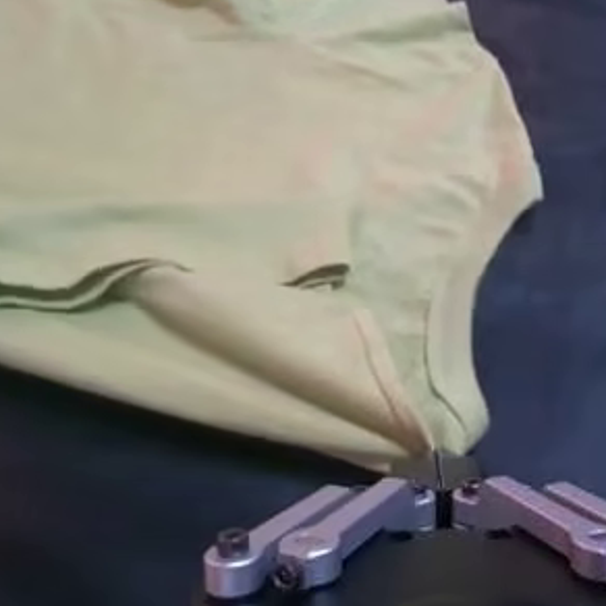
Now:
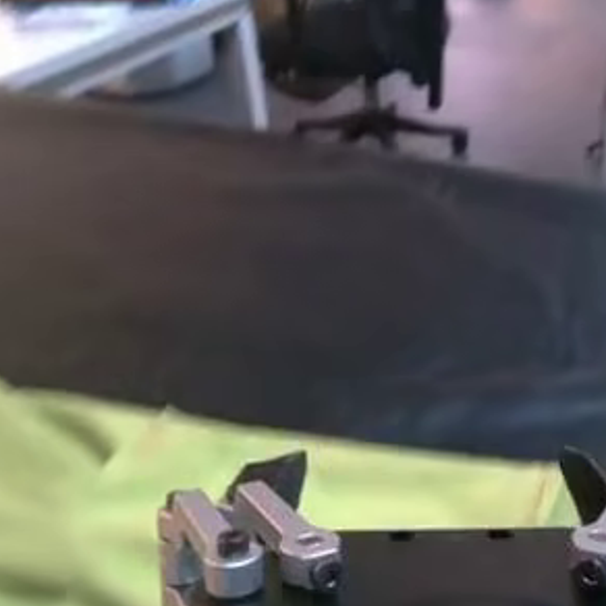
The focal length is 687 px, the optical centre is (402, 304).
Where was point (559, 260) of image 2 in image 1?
[537, 32]
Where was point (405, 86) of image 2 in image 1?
out of view
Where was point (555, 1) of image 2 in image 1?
out of view
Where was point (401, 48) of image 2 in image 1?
out of view
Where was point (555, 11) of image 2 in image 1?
out of view
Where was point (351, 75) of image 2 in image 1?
out of view
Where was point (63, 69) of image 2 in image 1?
out of view
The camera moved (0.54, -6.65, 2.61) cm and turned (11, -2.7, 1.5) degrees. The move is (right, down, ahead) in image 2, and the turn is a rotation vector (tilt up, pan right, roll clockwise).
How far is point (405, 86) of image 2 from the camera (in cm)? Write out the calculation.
In image 1: out of view, so can't triangulate
Estimated depth ≈ 269.0 cm
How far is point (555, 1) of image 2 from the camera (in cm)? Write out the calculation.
In image 1: out of view, so can't triangulate
Estimated depth ≈ 385.9 cm
